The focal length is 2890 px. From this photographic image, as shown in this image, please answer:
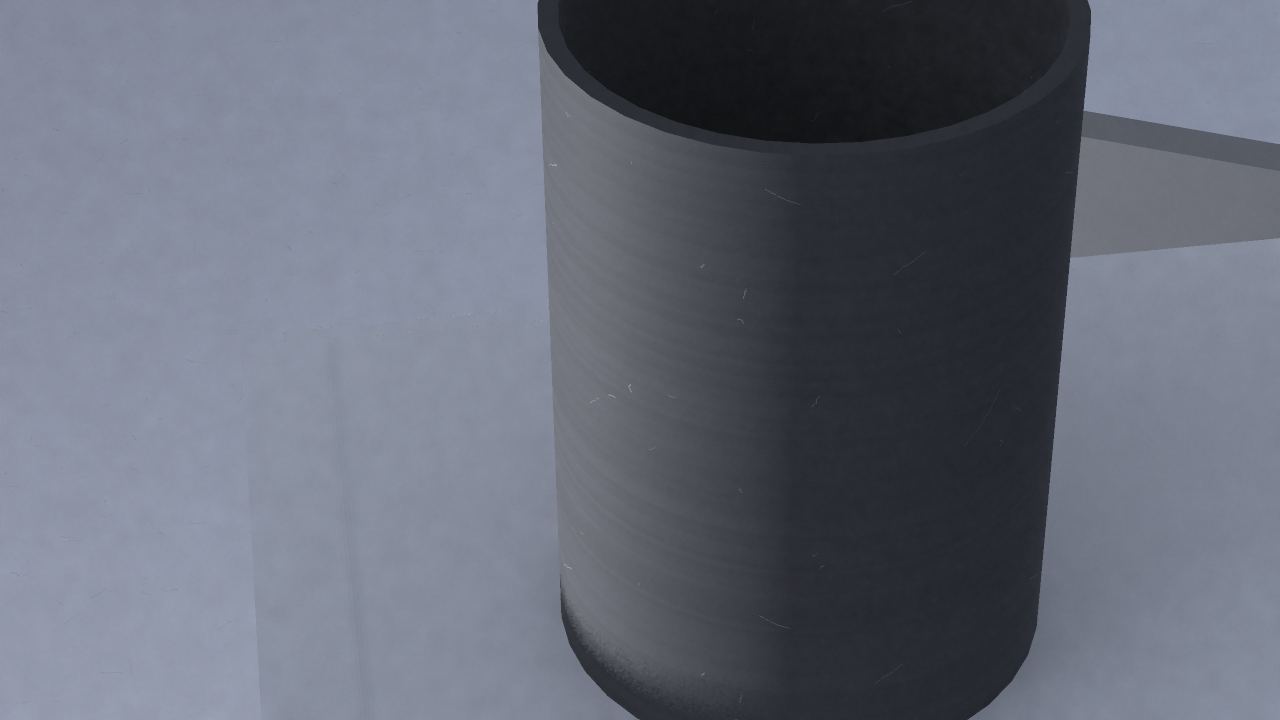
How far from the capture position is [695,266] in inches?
15.78

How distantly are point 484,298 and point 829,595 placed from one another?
2190 mm

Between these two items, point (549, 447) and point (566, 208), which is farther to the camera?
point (549, 447)

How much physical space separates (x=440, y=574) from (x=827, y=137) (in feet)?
0.324

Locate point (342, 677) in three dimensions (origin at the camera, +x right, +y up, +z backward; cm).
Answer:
(-4.8, -5.2, -46.8)

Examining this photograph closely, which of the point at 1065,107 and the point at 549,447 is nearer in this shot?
the point at 1065,107

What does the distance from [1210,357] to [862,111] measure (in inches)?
4.13

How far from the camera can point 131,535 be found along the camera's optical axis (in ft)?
7.712

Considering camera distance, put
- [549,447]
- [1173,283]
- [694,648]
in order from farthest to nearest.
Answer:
[1173,283], [549,447], [694,648]

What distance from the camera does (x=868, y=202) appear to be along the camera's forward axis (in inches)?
15.35

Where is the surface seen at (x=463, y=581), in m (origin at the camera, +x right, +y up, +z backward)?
(-0.030, -0.037, -0.488)

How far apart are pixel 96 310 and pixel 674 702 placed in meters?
2.212

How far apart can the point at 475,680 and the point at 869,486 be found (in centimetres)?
8.4

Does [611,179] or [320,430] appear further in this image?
[320,430]

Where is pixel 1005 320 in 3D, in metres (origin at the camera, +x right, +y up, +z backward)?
(0.052, 0.006, -0.414)

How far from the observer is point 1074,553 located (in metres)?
0.492

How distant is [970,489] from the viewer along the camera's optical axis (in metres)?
0.429

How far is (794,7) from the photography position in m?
0.459

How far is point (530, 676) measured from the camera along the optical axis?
0.469 m

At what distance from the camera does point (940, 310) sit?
405 millimetres

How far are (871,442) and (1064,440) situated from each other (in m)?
0.110

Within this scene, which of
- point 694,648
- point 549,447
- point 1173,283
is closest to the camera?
point 694,648

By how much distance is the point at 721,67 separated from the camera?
0.463m
